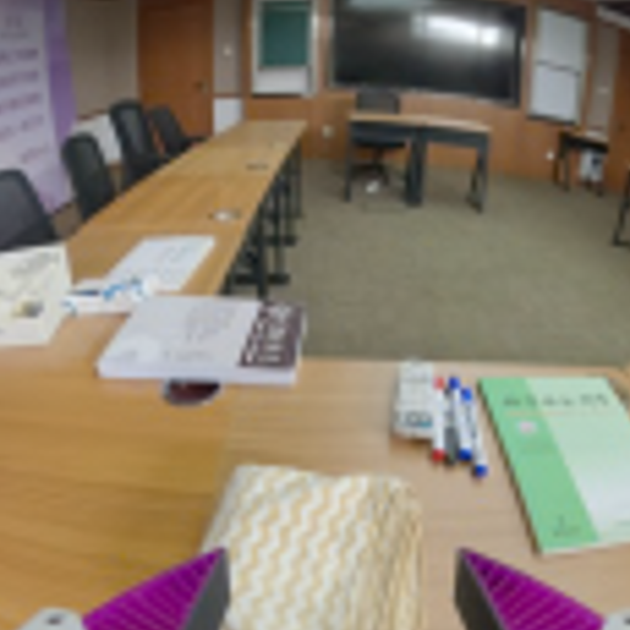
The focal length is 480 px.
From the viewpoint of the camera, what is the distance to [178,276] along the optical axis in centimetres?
91.5

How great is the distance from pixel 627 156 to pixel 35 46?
6.902 metres

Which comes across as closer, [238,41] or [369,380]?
[369,380]

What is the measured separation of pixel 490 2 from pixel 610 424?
5.653 metres

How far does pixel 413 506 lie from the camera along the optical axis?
0.381 meters

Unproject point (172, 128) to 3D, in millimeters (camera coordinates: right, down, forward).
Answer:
(-1022, -1353, 3150)

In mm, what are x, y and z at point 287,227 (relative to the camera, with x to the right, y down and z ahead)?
(-186, -590, 3174)

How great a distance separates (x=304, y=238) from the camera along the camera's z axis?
3199mm

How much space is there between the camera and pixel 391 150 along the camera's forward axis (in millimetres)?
4562

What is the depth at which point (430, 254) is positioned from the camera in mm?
2994

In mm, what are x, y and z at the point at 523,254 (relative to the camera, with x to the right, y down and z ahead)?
(1423, -449, 3087)

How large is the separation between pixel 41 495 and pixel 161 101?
19.069 ft

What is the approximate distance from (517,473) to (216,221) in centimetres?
98.3

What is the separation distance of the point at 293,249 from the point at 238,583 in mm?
2783

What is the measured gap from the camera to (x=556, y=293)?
2.609 m

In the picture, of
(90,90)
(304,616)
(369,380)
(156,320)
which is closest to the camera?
(304,616)

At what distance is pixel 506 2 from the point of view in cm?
436.2

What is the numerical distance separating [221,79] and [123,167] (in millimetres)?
3269

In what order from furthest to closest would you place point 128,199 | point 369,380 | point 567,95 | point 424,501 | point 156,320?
point 567,95 → point 128,199 → point 156,320 → point 369,380 → point 424,501

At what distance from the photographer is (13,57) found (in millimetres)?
2837

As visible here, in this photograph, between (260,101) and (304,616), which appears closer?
(304,616)

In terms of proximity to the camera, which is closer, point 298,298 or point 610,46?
point 298,298

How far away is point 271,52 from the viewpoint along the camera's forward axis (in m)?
4.898
